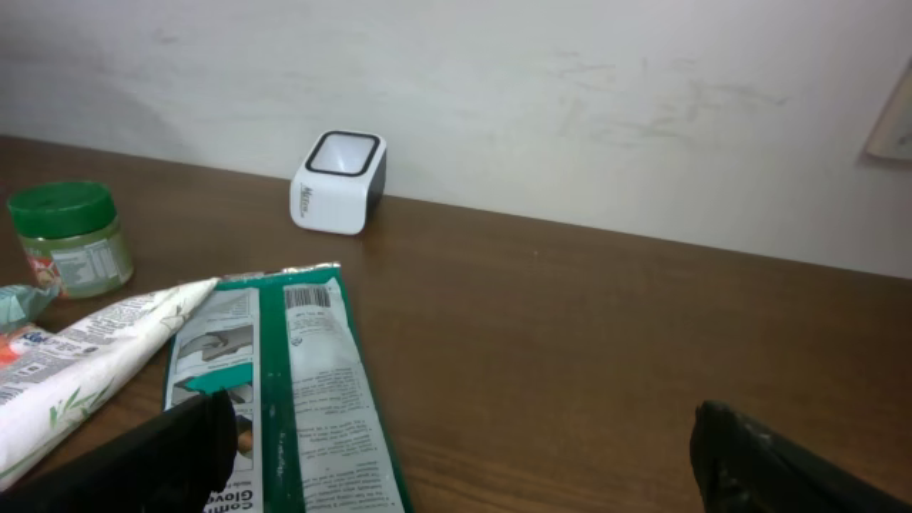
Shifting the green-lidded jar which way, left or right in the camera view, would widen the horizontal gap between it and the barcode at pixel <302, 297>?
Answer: Left.
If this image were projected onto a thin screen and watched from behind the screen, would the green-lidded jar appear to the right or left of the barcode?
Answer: Right.
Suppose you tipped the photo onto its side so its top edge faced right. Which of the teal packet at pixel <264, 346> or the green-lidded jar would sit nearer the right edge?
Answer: The green-lidded jar.
